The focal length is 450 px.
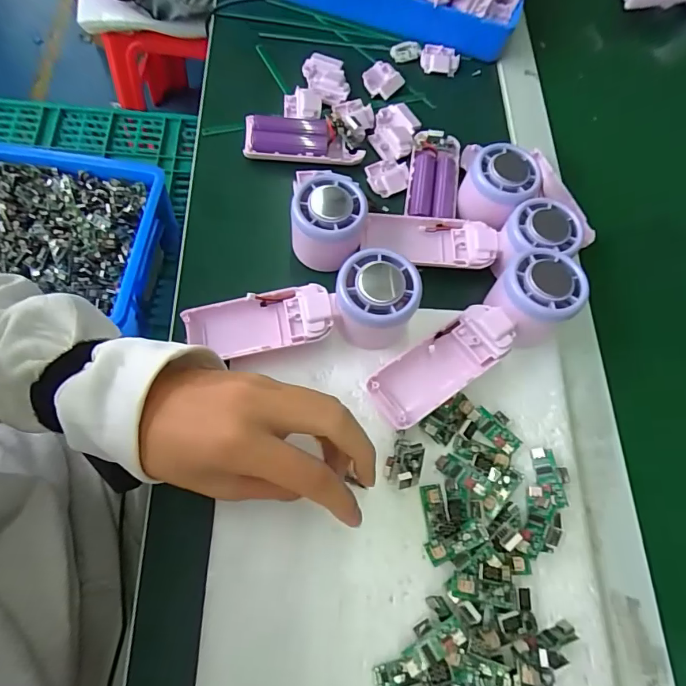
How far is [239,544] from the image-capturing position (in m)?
0.281

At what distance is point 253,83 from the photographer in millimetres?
504

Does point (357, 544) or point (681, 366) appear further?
point (681, 366)

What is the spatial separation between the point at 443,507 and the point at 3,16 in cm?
173.8

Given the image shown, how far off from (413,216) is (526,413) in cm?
17.7

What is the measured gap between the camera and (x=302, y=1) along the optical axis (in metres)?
0.455

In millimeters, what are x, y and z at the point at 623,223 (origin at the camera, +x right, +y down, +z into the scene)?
(588, -252, 959)

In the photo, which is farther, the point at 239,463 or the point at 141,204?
the point at 141,204

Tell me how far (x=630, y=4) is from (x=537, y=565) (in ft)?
1.946

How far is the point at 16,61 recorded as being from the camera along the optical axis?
1.306 m

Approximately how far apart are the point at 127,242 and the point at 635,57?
714 millimetres

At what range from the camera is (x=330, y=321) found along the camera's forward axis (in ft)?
1.009

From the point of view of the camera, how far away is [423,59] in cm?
45.7

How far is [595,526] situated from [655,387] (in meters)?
0.501

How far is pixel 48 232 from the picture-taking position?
0.596 m

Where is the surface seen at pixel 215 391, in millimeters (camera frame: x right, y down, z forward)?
(-65, 25, 227)

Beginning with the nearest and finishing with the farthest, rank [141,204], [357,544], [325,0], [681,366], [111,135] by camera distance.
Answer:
[357,544] < [325,0] < [141,204] < [681,366] < [111,135]

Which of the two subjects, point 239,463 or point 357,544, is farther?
point 357,544

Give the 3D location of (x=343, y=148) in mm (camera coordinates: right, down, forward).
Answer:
(0, -175, 404)

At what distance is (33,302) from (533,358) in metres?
0.350

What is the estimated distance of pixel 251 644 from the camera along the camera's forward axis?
26.9 centimetres

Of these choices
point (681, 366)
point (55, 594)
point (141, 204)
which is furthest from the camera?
point (681, 366)

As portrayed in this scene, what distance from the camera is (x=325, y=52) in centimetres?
44.6
